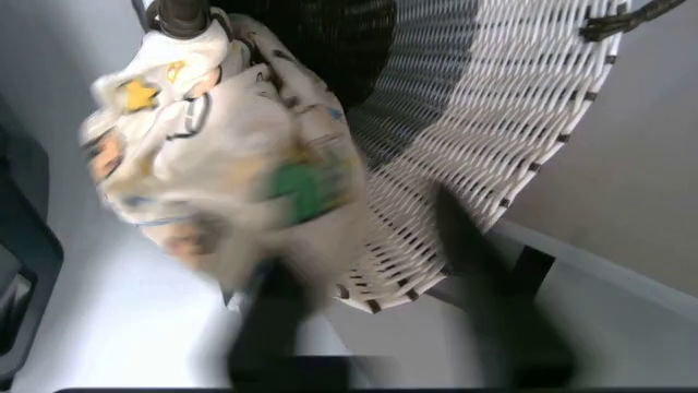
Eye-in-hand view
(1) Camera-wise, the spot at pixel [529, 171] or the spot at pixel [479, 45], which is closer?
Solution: Comparing the spot at pixel [529, 171] with the spot at pixel [479, 45], the nearer to the camera is the spot at pixel [529, 171].
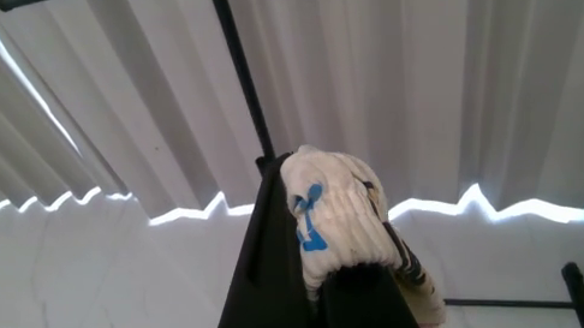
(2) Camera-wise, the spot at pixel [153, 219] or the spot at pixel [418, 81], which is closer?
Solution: Comparing the spot at pixel [153, 219] with the spot at pixel [418, 81], the nearer to the camera is the spot at pixel [418, 81].
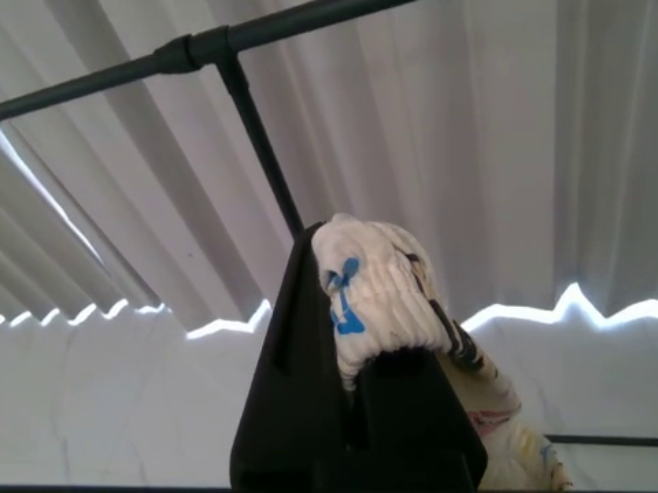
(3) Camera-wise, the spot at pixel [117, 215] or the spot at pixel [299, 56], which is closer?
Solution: Comparing the spot at pixel [117, 215] with the spot at pixel [299, 56], the nearer to the camera is the spot at pixel [299, 56].
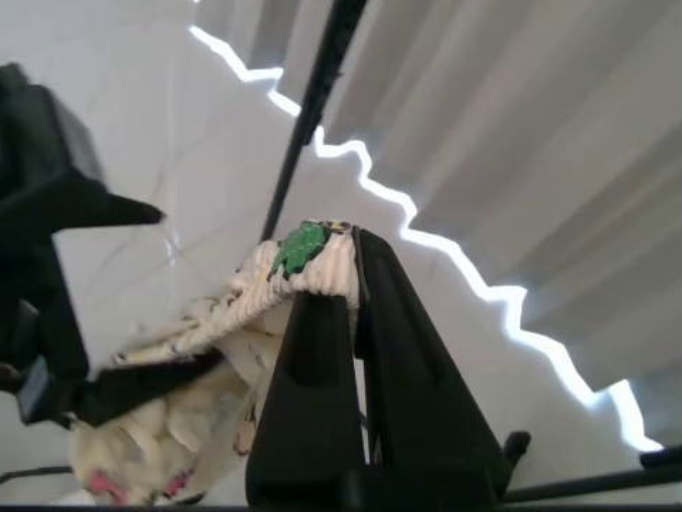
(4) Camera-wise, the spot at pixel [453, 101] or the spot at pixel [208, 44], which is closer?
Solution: Comparing the spot at pixel [453, 101] with the spot at pixel [208, 44], the nearer to the camera is the spot at pixel [453, 101].
